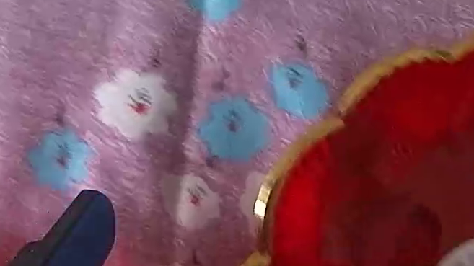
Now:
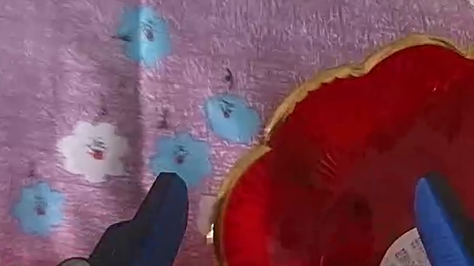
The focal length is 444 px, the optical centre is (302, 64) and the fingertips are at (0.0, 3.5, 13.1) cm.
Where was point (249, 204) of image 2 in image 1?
[307, 186]
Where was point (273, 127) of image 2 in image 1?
[352, 101]
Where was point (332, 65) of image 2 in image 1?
[417, 47]
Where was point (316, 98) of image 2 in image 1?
[400, 77]
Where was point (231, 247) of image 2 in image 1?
[281, 231]
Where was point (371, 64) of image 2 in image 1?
[460, 52]
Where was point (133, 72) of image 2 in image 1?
[193, 25]
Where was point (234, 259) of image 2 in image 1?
[281, 245]
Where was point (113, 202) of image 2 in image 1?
[148, 163]
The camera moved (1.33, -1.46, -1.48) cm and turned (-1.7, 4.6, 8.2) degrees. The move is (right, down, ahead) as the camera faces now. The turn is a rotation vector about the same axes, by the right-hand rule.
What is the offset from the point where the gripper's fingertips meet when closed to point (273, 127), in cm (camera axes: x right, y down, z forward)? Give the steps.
Same point in image 1: (352, 101)
Lens distortion: small
Without the rotation = (352, 101) rotated by (1.7, -4.6, -8.2) degrees = (320, 83)
Shift in x = 320 - 273 = 47 px
Pixels from centre = 320 - 302 = 18 px
Depth = (focal length * move right - pixels from centre * move ahead) / shift = (444 * 1.33 - 18 * (-1.48)) / 47 = (590.52 - (-26.64)) / 47 = 617.16 / 47 = 13.1 cm
Right of the camera = (x - centre x) * depth / focal length = (273 - 302) * 13.1 / 444 = -0.9 cm
Down from the camera = (y - centre y) * depth / focal length = (127 - 64) * 13.1 / 444 = 1.9 cm
Offset = (right, down, depth) - fingertips = (-0.9, 1.9, 13.1) - (0.0, 3.5, 13.1) = (-0.9, -1.6, 0.0) cm
Between the fingers? maybe
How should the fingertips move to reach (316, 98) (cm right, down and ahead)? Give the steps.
Same point in image 1: (400, 77)
Lens distortion: small
Without the rotation = (400, 77) rotated by (1.7, -4.6, -8.2) degrees = (363, 52)
Shift in x = 363 - 316 = 47 px
Pixels from centre = 363 - 302 = 61 px
Depth = (focal length * move right - pixels from centre * move ahead) / shift = (444 * 1.33 - 61 * (-1.48)) / 47 = (590.52 - (-90.28)) / 47 = 680.8 / 47 = 14.5 cm
Right of the camera = (x - centre x) * depth / focal length = (316 - 302) * 14.5 / 444 = 0.5 cm
Down from the camera = (y - centre y) * depth / focal length = (98 - 64) * 14.5 / 444 = 1.1 cm
Offset = (right, down, depth) - fingertips = (0.5, 1.1, 14.5) - (0.0, 3.5, 13.1) = (0.5, -2.4, 1.4) cm
Between the fingers? no
